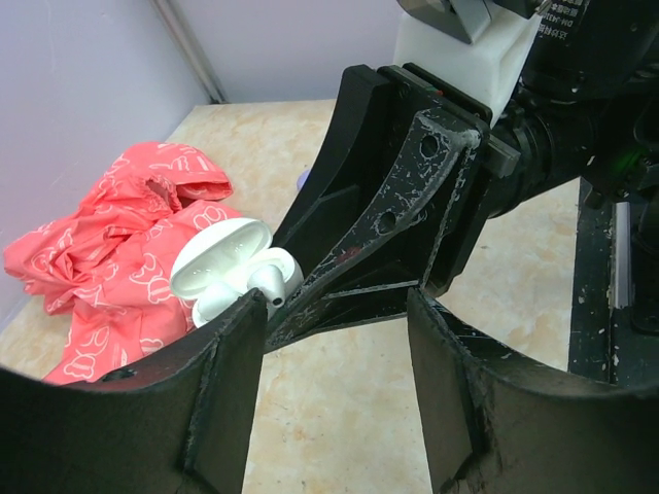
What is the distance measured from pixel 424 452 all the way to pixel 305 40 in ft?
2.133

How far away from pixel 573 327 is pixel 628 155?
0.659ft

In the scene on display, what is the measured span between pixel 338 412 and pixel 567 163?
0.277 metres

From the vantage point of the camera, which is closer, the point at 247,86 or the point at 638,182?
the point at 638,182

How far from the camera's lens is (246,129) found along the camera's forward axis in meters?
0.723

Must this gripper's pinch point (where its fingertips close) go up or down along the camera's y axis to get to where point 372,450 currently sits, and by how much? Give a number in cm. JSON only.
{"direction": "down", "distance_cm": 15.2}

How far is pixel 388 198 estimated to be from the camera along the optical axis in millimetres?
153

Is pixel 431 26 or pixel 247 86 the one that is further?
pixel 247 86

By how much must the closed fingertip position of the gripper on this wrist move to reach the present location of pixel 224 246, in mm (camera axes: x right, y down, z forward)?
(-46, -20, 15)

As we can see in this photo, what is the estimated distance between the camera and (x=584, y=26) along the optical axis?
0.163 m

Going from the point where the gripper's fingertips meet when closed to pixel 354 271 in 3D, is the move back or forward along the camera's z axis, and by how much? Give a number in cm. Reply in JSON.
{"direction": "forward", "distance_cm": 2.3}

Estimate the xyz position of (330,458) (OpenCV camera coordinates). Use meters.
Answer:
(-0.004, 0.181, 0.343)

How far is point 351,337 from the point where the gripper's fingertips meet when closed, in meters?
0.270

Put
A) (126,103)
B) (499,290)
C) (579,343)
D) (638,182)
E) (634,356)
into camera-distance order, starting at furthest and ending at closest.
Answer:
(126,103) > (499,290) > (579,343) > (634,356) > (638,182)

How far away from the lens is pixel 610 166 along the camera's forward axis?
0.220 metres

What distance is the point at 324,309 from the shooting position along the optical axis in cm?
18.0

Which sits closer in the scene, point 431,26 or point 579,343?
point 431,26

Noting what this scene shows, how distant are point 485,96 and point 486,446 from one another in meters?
0.122

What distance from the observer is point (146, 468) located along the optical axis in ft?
0.199

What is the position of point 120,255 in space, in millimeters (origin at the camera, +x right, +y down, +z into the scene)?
(-267, 10, 498)

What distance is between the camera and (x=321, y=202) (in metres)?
0.178

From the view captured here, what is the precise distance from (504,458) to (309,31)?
731mm

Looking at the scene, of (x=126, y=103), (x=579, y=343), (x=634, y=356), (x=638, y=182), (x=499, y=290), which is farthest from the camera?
(x=126, y=103)

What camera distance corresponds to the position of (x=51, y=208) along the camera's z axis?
61.7 centimetres

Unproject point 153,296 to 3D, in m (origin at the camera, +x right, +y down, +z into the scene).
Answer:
(-0.193, 0.053, 0.428)

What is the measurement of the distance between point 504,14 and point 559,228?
1.114ft

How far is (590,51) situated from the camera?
0.169 meters
